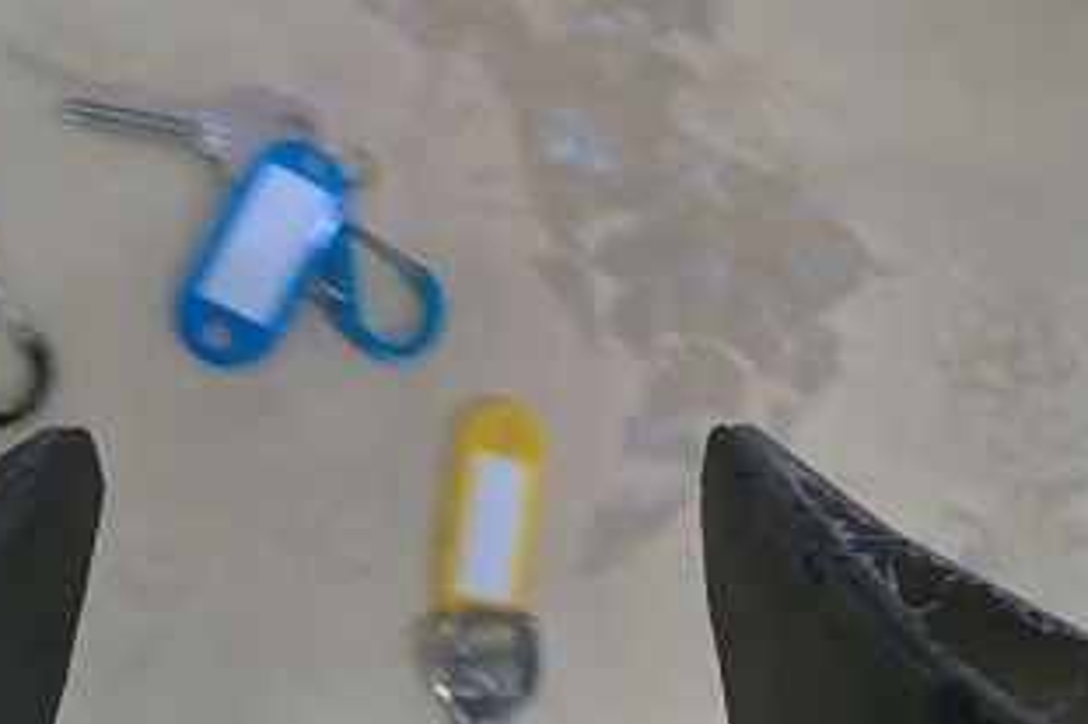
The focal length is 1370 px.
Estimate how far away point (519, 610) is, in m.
0.291
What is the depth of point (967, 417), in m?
0.359
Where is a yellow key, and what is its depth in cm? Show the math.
Pixel: (498, 456)
Opposite edges: (480, 611), (504, 399)
Apparent size = √((504 − 480)² + (611 − 399)²) = 213 px
Real size ≈ 4.5 cm
Depth = focal length × real size ÷ apparent size = 1370 × 4.5 ÷ 213 = 28.9 cm
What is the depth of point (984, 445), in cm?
36.0
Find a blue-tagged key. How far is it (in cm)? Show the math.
Pixel: (281, 222)
Opposite edges: (207, 357), (321, 149)
Apparent size = √((321 − 207)² + (357 − 149)²) = 237 px
Real size ≈ 4.8 cm
Depth = focal length × real size ÷ apparent size = 1370 × 4.8 ÷ 237 = 27.7 cm
